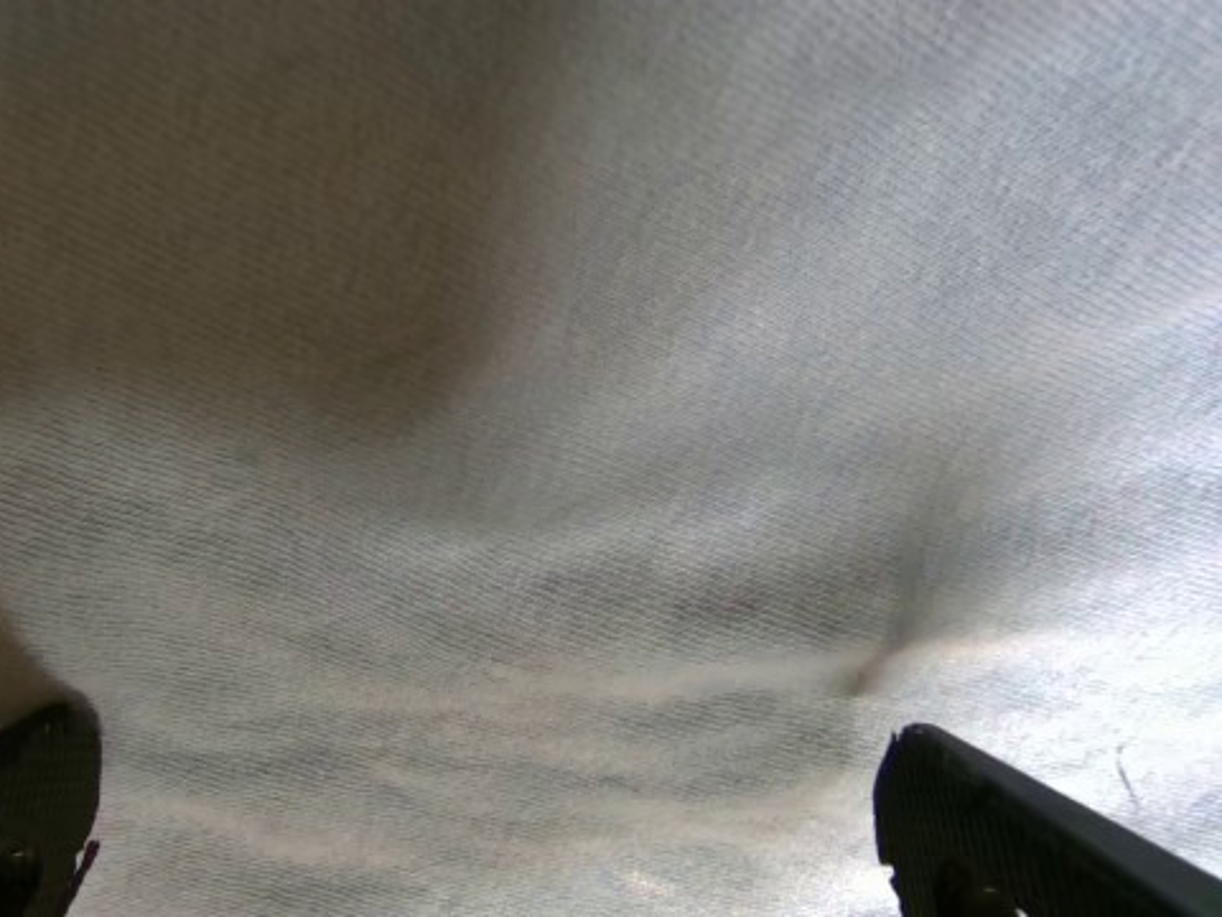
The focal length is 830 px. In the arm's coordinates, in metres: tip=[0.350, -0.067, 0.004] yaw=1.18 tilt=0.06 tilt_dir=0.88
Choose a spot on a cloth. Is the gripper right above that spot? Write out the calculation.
Cloth: at (556, 406)
Spot straight below the gripper: (482, 708)
Offset right in the picture ≈ 0.007 m
Offset up in the picture ≈ 0.041 m
Picture right, in the arm's axes = (cos(yaw), sin(yaw)) = (cos(1.18), sin(1.18)) = (0.381, 0.925)
Picture up, in the arm's axes = (-sin(yaw), cos(yaw)) = (-0.925, 0.381)
Move = offset right × picture right + offset up × picture up = 0.007 × (0.381, 0.925) + 0.041 × (-0.925, 0.381) = (-0.035, 0.022) m
New position = tip + move = (0.350, -0.067) + (-0.035, 0.022) = (0.315, -0.045) m
Length of the move = √((-0.035)² + 0.022²) = 0.041 m
Lined up (within 0.02 m)? 0.041 ≥ 0.02, so no
